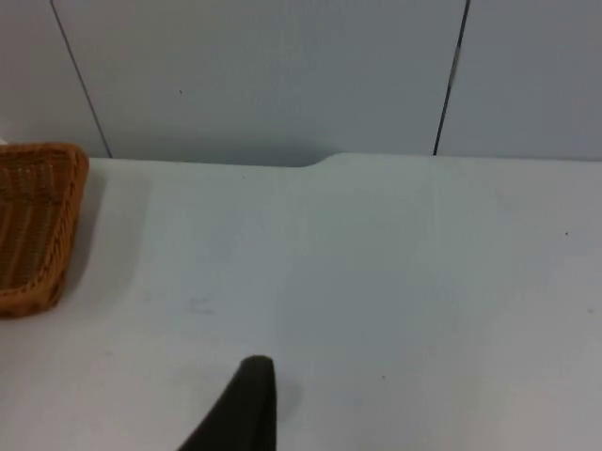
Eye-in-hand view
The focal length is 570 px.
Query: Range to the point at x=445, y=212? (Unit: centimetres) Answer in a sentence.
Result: The point at x=445, y=212 has a depth from the camera of 63.5 centimetres.
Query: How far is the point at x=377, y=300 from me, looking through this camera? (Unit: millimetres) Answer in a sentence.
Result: The point at x=377, y=300 is at a depth of 562 millimetres.
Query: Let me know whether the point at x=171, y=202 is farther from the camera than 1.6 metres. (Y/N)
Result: N
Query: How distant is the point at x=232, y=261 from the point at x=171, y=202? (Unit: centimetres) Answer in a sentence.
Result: In the real scene, the point at x=171, y=202 and the point at x=232, y=261 are separated by 11.5 centimetres, point to point.
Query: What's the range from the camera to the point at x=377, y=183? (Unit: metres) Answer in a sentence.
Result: The depth of the point at x=377, y=183 is 0.666 metres.
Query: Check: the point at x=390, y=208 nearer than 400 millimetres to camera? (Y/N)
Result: N
